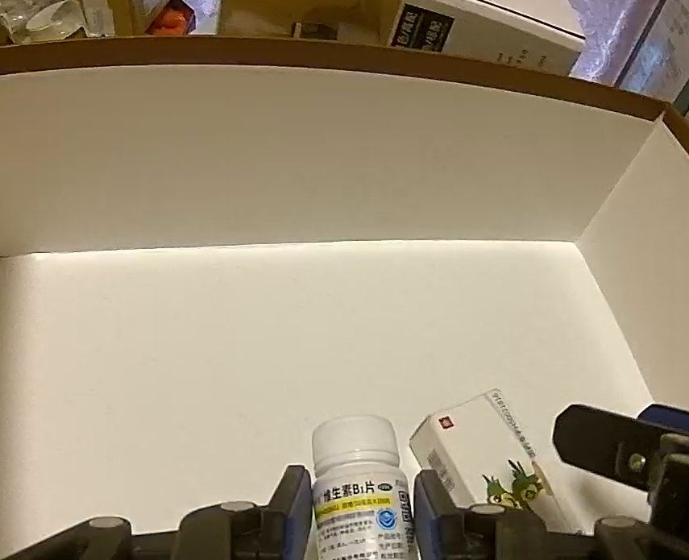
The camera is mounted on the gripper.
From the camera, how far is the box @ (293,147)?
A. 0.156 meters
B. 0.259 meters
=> B
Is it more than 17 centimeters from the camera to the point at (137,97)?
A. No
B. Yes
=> B
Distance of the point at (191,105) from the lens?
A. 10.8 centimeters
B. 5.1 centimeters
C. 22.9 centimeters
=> C
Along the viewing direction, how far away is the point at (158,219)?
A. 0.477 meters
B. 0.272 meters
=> B
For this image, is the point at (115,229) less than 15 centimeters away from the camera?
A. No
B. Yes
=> A
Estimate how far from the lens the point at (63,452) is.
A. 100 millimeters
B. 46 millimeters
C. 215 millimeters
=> C
